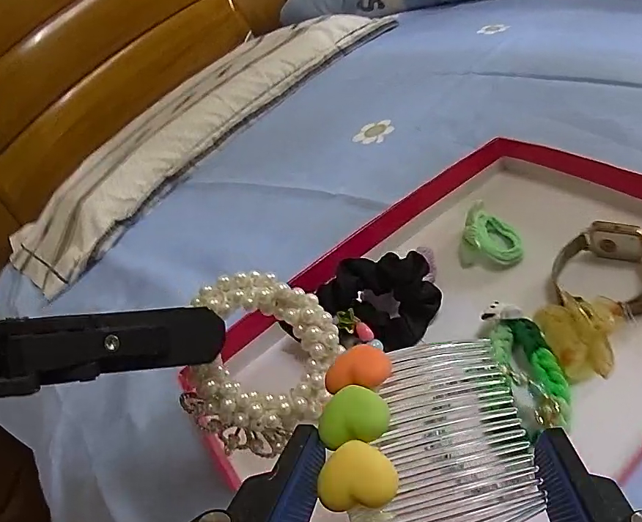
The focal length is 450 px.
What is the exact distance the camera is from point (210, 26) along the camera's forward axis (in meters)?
0.98

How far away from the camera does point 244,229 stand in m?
0.42

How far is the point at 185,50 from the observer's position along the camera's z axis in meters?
0.96

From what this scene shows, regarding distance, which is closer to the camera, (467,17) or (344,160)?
(344,160)

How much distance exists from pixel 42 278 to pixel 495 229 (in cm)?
60.6

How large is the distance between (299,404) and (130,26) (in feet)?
3.37

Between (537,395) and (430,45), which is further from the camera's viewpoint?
(430,45)

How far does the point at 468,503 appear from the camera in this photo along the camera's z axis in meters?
0.09

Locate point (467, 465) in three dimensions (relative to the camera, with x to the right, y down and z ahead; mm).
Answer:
(34, 49, 96)

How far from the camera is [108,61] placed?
868 millimetres

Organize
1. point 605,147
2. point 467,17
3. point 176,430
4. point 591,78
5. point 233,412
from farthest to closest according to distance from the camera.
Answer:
point 467,17 > point 591,78 > point 605,147 > point 176,430 > point 233,412

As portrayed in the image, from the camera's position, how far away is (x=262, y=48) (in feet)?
2.63

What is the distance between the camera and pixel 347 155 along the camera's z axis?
44.3 centimetres

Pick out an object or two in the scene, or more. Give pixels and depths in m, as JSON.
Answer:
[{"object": "comb", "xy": [460, 474], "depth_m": 0.095}, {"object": "yellow heart", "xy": [358, 476], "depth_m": 0.095}]

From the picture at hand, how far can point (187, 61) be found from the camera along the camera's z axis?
97.2 cm

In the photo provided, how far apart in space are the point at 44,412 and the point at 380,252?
337mm

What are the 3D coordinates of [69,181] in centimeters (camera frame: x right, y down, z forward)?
(-49.6, -16.4, 77.3)

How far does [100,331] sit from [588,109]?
0.40 metres
